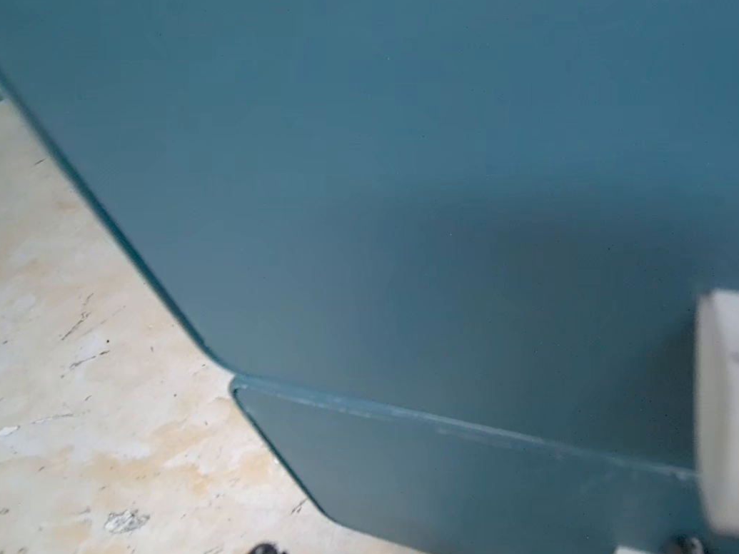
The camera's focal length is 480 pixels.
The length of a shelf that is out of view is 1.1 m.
Pick the nearer of the spot at pixel (717,248) and the spot at pixel (179,548). Answer: the spot at pixel (717,248)
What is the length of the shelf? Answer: The shelf is 1.1 m long.
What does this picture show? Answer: It shows a close view of a smooth blue-green panel with a seam near the bottom, beside a pale, stained and scuffed surface, with part of a white object at the right edge.
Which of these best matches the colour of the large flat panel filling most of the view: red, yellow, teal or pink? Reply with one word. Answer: teal
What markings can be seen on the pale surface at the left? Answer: brownish patches and dark scratches
Checking: how far is the point at (498,486) from my camera right now? Round it. Answer: The camera is 0.10 meters from the point at (498,486).
What's the depth to the spot at pixel (558,435)? Round it. Answer: Its depth is about 0.08 meters.
Compare the depth of the spot at pixel (425,482) and the spot at pixel (555,15). Which is farther? Answer: The spot at pixel (425,482) is further away.
